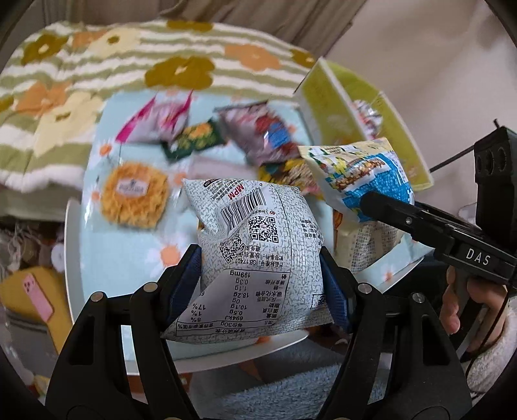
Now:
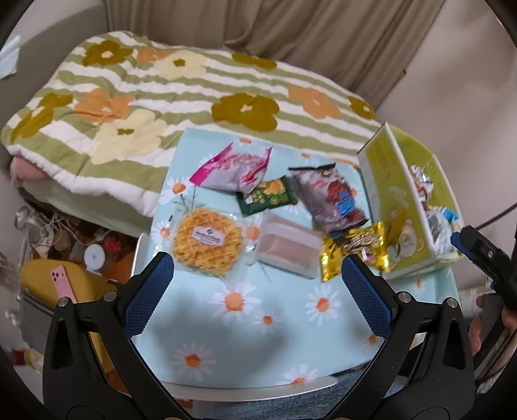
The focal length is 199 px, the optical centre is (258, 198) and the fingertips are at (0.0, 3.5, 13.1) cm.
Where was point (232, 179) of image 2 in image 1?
[153, 127]
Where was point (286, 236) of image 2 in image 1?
[213, 176]
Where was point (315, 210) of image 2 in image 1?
[246, 148]
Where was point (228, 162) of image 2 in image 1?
[148, 112]
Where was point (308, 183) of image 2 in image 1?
[233, 119]
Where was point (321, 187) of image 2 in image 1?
[248, 122]
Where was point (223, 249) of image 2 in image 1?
[147, 198]
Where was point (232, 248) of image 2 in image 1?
[157, 196]
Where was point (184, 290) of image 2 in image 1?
[119, 252]
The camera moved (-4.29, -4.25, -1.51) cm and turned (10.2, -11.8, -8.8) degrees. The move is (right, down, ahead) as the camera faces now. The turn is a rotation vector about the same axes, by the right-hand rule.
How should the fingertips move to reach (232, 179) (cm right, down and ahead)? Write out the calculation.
In image 1: (153, 127)
Lens distortion: too large to triangulate
Depth by eye ≈ 29.4 cm
Right of the camera = (x - centre x) · depth / focal length = (232 - 258) · 29.4 / 199 = -3.8 cm
Down from the camera = (y - centre y) · depth / focal length = (179 - 198) · 29.4 / 199 = -2.8 cm
Offset = (right, down, depth) - fingertips = (-3.8, -2.8, 29.4) - (0.0, 3.5, 13.1) = (-3.8, -6.3, 16.3) cm
If I closed now, would that point be between the fingertips? no
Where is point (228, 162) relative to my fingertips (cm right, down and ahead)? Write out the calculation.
In image 1: (148, 112)
Lens distortion: too large to triangulate
Depth by eye ≈ 30.1 cm
Right of the camera ≈ -4.7 cm
Down from the camera ≈ -5.5 cm
Offset = (right, down, depth) - fingertips = (-4.7, -5.5, 30.1) - (0.0, 3.5, 13.1) = (-4.7, -9.0, 17.0) cm
If I closed now, would that point be between the fingertips? no
